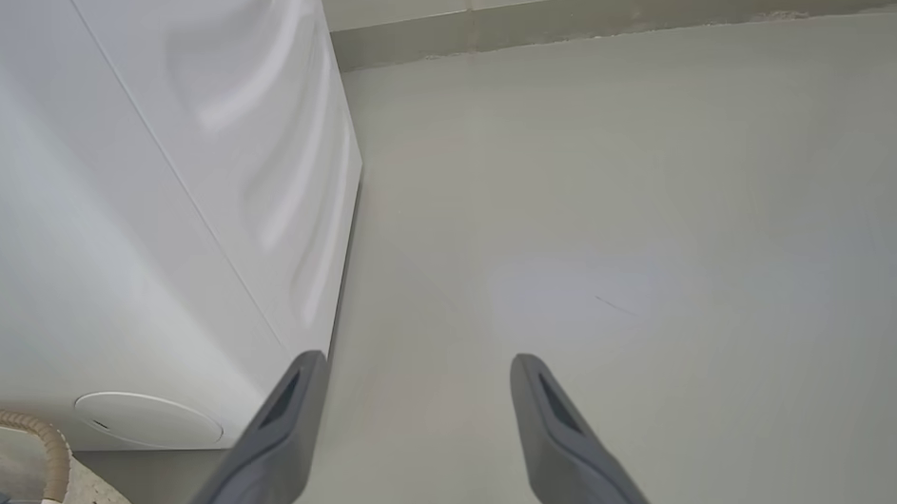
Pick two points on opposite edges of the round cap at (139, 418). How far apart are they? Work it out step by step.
Actual size ≈ 10.4 cm
Edge pixels: (75, 401), (217, 440)
Size in pixels = √((217 - 75)² + (440 - 401)²) = 147 px
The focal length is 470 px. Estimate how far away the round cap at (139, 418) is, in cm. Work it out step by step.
Depth = focal length · actual size / size in pixels = 470 · 10.4 / 147 = 33.3 cm
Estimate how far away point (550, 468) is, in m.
0.082
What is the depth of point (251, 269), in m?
0.299
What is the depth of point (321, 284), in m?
0.432
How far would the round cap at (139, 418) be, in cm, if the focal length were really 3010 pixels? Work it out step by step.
Depth = focal length · actual size / size in pixels = 3010 · 10.4 / 147 = 213.0 cm
